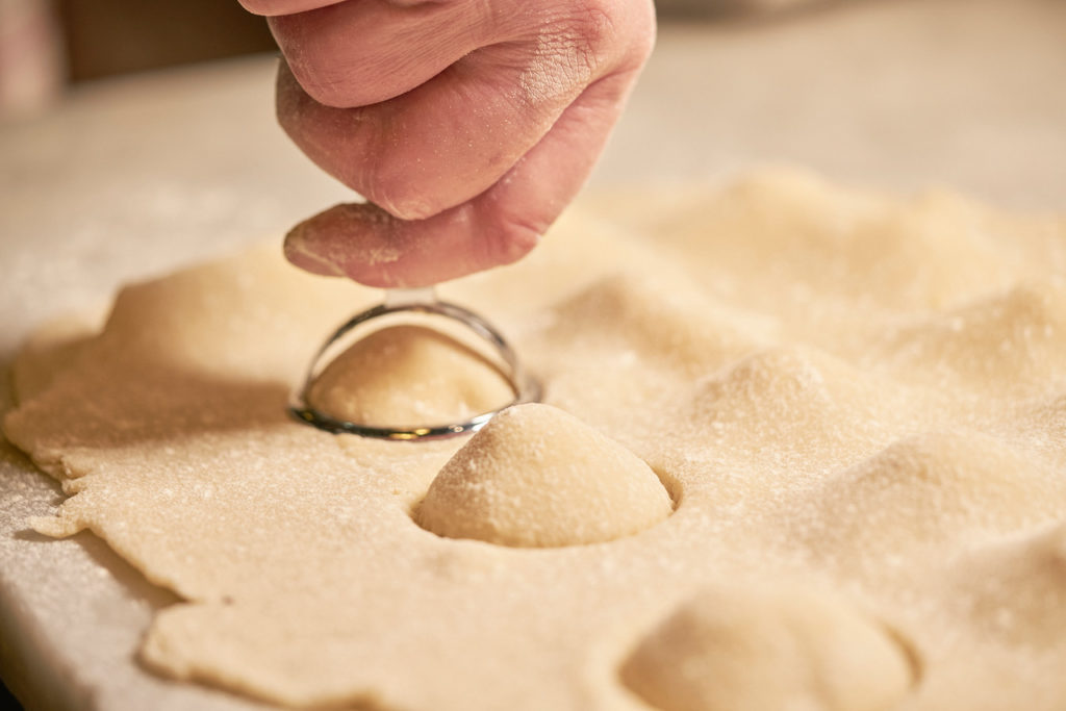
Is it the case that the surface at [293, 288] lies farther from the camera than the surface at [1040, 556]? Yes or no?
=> yes
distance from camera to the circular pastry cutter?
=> ~385 mm
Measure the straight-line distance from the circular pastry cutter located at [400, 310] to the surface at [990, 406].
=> ~122 mm
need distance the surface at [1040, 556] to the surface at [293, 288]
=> ~202 mm
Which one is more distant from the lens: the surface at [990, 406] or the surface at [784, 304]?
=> the surface at [784, 304]
